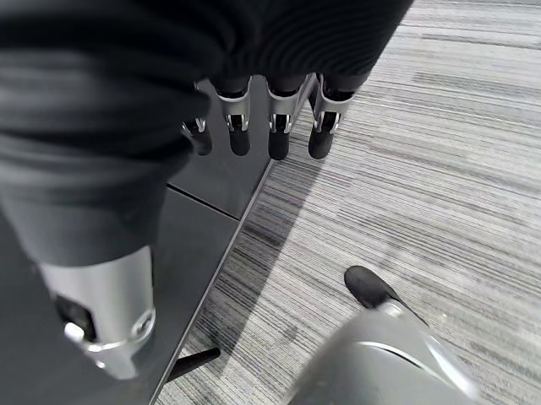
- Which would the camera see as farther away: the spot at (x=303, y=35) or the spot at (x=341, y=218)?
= spot at (x=341, y=218)
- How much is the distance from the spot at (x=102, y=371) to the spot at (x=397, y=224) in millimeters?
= 601
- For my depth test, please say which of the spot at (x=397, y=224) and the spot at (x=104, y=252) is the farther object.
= spot at (x=397, y=224)
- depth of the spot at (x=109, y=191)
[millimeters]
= 61
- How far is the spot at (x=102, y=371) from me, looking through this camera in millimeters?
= 347
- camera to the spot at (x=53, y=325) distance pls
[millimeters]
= 270
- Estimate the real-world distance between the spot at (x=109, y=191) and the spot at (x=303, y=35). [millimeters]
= 60
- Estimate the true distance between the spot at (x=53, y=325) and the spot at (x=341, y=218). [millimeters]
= 570
